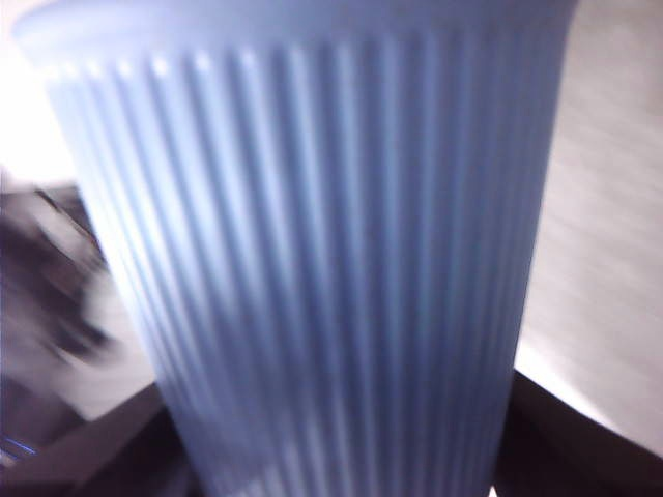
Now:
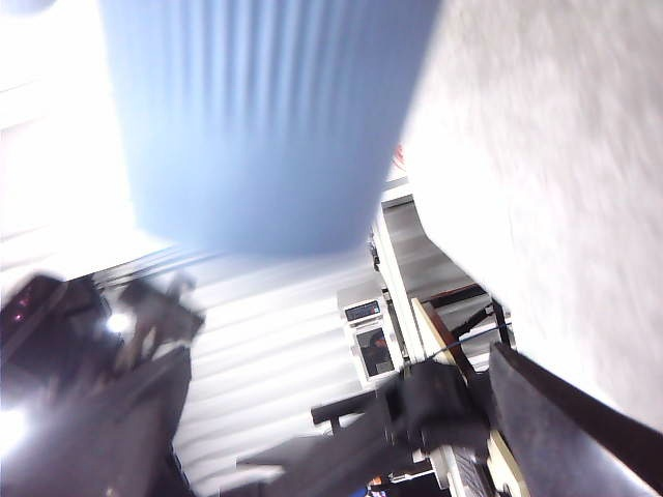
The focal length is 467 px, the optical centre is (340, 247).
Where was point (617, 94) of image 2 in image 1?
out of view
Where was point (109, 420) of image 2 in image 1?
on the gripper
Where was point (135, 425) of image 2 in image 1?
on the gripper
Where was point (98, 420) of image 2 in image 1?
on the gripper
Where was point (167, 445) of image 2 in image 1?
on the gripper
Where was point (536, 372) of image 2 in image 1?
on the gripper
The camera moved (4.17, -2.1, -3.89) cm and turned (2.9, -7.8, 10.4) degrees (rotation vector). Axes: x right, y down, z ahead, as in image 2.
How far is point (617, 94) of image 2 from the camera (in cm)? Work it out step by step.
Same point in image 1: out of view, so can't triangulate
Depth ≈ 20.1 cm
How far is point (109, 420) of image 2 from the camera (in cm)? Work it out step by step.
Same point in image 1: it moves with the camera, so can't triangulate
Depth ≈ 8.7 cm
